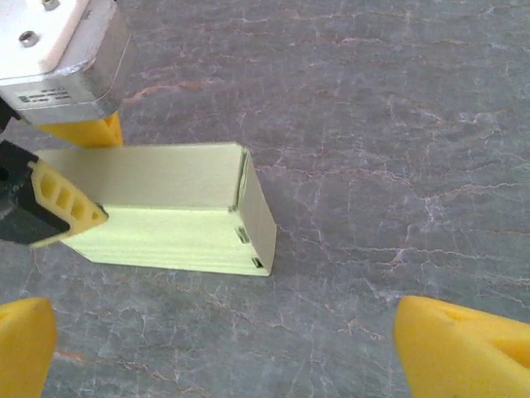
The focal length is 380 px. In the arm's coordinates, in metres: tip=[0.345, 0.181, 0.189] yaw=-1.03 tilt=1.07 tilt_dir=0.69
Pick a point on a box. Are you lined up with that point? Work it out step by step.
Box: at (169, 218)
Going straight down, the gripper lands at: (300, 381)
Error right in the picture ~ -0.053 m
Error up in the picture ~ 0.073 m
Picture right, in the arm's axes = (cos(yaw), sin(yaw)) = (cos(-1.03), sin(-1.03)) = (0.515, -0.857)
Picture up, in the arm's axes = (-sin(yaw), cos(yaw)) = (0.857, 0.515)
Move = error right * picture right + error up * picture up = -0.053 * (0.515, -0.857) + 0.073 * (0.857, 0.515) = (0.035, 0.083) m
New position = tip + move = (0.345, 0.181) + (0.035, 0.083) = (0.380, 0.264) m
Distance to move = sqrt(0.035**2 + 0.083**2) = 0.090 m
Lined up (within 0.02 m)? 0.090 >= 0.02, so no
